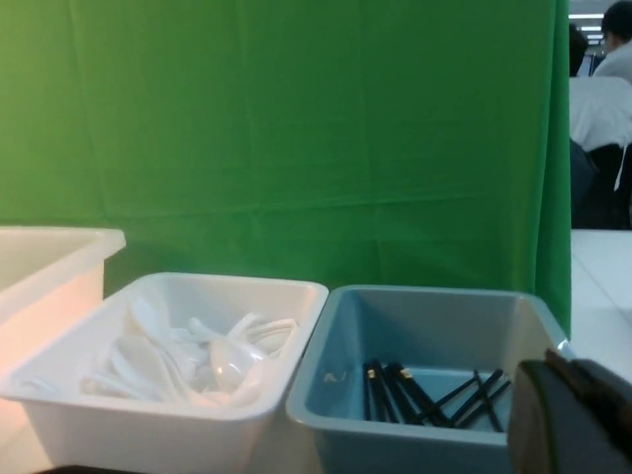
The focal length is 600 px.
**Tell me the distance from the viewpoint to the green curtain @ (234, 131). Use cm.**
67.0

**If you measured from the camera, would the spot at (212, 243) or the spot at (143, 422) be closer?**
spot at (143, 422)

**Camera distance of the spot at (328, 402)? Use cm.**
52.8

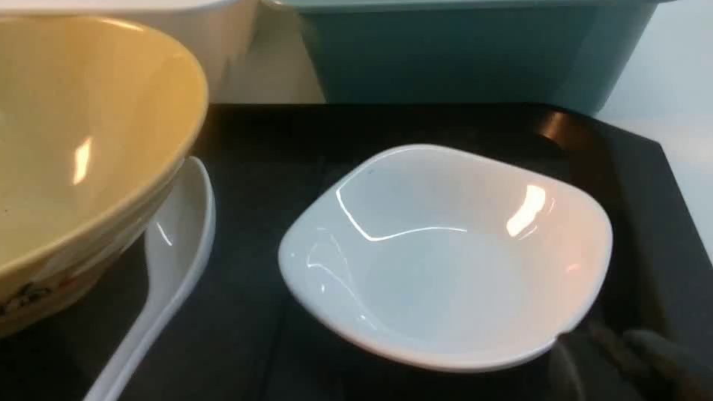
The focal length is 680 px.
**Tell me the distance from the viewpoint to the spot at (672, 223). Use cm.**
30.8

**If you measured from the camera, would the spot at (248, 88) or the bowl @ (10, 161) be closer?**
bowl @ (10, 161)

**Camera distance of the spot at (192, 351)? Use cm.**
29.9

